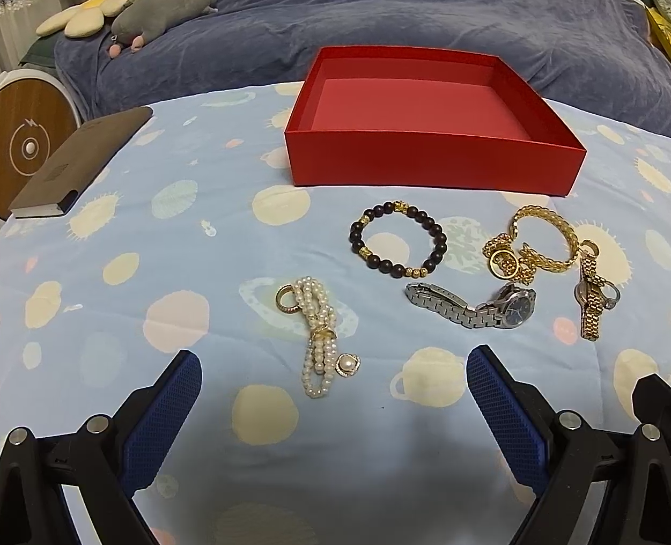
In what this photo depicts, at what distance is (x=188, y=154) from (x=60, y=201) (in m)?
0.159

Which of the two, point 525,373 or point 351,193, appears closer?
point 525,373

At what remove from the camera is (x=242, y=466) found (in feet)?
0.449

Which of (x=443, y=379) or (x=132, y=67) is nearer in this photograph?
(x=443, y=379)

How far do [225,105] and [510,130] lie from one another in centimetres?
34.5

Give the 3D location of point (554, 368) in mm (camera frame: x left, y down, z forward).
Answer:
(-124, 56, 153)

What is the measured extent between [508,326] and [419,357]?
57mm

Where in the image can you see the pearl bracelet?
[317, 336]

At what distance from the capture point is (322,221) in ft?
0.759

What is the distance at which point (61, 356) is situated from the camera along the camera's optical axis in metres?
0.172

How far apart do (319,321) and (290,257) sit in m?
0.055

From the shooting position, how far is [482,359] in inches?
3.93

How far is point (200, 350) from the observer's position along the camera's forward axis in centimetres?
17.7

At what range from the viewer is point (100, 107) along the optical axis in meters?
0.790

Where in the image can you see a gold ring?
(288, 299)

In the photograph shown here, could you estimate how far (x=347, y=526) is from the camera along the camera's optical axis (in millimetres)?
118

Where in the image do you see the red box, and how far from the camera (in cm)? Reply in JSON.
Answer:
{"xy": [434, 115], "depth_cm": 32.0}

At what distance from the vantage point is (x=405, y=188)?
248 millimetres

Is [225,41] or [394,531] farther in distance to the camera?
[225,41]

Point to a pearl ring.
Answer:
[348,363]

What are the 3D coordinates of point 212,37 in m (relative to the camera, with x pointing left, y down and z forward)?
(0.341, -0.639, 0.698)
